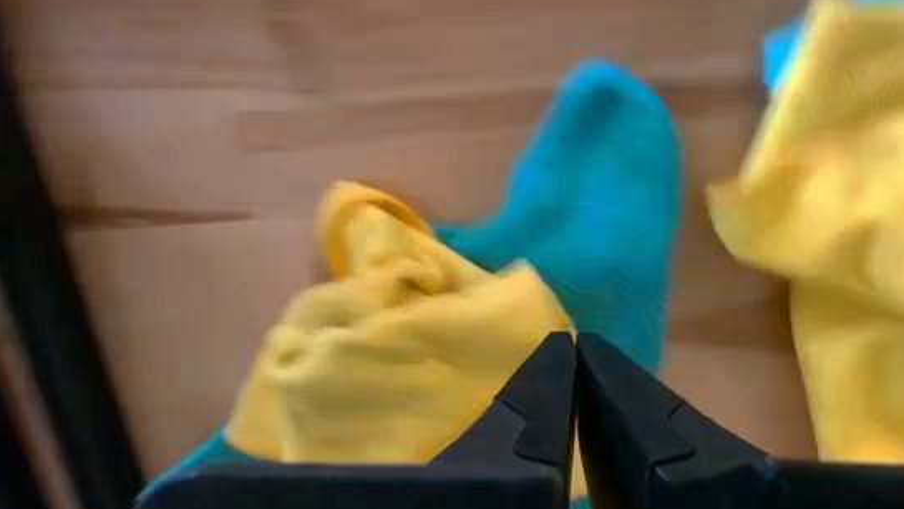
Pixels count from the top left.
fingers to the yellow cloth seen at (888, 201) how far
13.8cm

